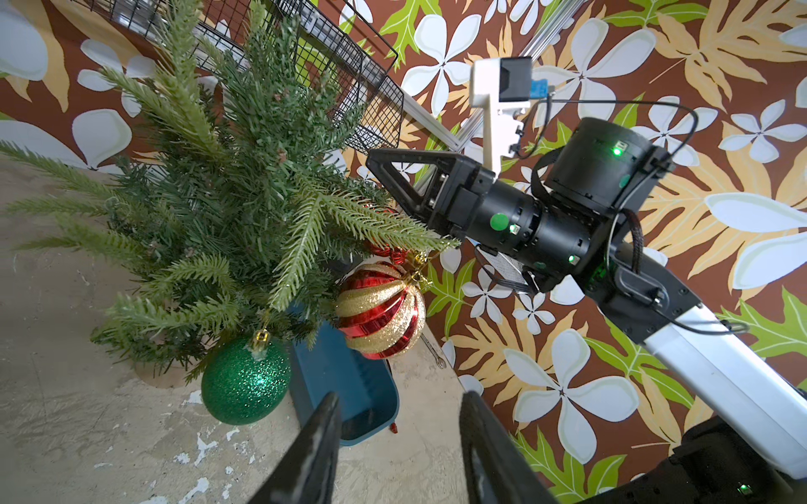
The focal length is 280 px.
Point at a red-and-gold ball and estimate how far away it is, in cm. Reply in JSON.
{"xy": [379, 301], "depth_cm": 22.1}
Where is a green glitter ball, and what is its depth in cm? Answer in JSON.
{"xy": [245, 384], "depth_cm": 18.3}
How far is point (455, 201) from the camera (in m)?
0.218
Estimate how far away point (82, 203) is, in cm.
22.8
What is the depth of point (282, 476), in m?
0.061
